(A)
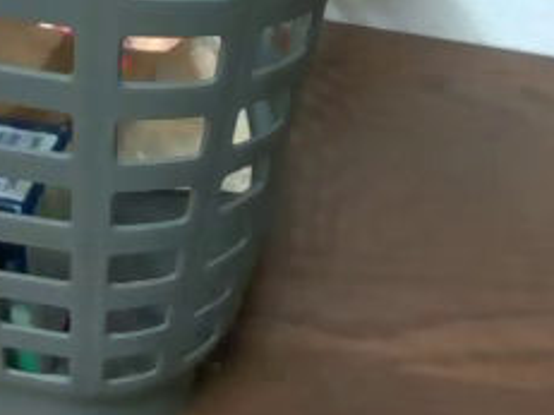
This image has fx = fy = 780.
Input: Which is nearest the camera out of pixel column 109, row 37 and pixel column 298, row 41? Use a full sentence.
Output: Comparing how far pixel column 109, row 37 and pixel column 298, row 41 are from the camera, the nearer is pixel column 109, row 37.
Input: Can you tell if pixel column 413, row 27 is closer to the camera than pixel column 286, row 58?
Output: no
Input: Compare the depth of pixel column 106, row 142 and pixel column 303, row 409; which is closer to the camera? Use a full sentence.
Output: Comparing pixel column 106, row 142 and pixel column 303, row 409, the smaller distance from the camera belongs to pixel column 106, row 142.
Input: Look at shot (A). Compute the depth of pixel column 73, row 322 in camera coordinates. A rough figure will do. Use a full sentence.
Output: Relative to the camera, pixel column 73, row 322 sits at a depth of 233 mm.
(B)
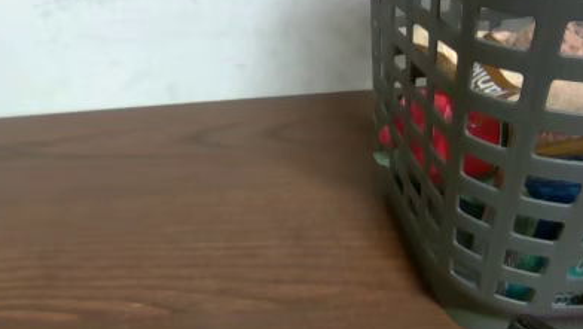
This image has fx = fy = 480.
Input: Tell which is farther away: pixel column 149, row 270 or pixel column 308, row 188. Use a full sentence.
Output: Of the pair pixel column 149, row 270 and pixel column 308, row 188, the one farther out is pixel column 308, row 188.
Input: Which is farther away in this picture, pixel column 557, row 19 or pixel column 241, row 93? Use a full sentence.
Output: Of pixel column 557, row 19 and pixel column 241, row 93, the one with the larger depth is pixel column 241, row 93.
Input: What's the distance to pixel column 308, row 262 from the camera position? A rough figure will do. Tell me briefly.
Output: The depth of pixel column 308, row 262 is 361 mm.
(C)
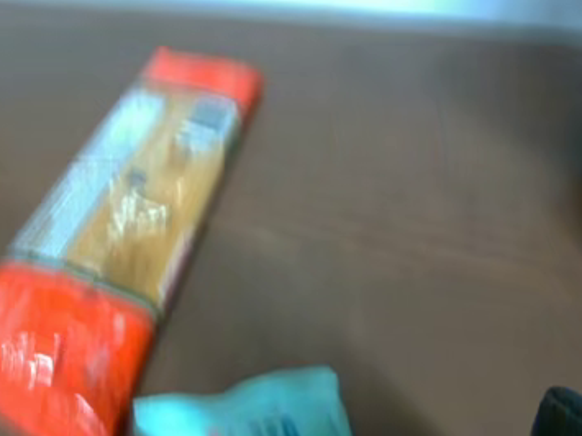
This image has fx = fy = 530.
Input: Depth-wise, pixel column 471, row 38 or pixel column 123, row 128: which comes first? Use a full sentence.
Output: The nearer to the camera, of pixel column 471, row 38 and pixel column 123, row 128, is pixel column 123, row 128.
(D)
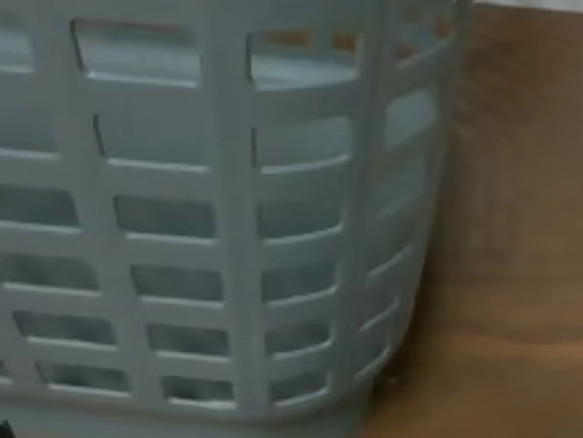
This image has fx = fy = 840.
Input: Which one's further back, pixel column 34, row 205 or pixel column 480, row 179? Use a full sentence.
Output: When pixel column 34, row 205 and pixel column 480, row 179 are compared by camera distance, the farther is pixel column 480, row 179.
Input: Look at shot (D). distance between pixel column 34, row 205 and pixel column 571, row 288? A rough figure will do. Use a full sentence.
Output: The vector from pixel column 34, row 205 to pixel column 571, row 288 has a length of 228 mm.
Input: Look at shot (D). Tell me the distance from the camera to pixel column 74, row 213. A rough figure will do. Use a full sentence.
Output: In camera coordinates, pixel column 74, row 213 has a depth of 225 mm.
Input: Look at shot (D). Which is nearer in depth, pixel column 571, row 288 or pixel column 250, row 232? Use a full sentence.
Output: Comparing pixel column 571, row 288 with pixel column 250, row 232, the nearer to the camera is pixel column 250, row 232.
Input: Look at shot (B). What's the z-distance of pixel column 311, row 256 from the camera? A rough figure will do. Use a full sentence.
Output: Pixel column 311, row 256 has a depth from the camera of 366 mm.
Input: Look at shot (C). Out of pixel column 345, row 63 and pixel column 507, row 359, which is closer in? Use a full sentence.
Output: Between pixel column 345, row 63 and pixel column 507, row 359, the one more in the foreground is pixel column 507, row 359.
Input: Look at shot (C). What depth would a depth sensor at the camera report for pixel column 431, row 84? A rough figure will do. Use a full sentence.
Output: Pixel column 431, row 84 appears at a camera distance of 459 mm.
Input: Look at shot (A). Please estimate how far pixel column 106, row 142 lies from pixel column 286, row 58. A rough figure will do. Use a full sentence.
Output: distance from pixel column 106, row 142 to pixel column 286, row 58 is roughly 51 mm
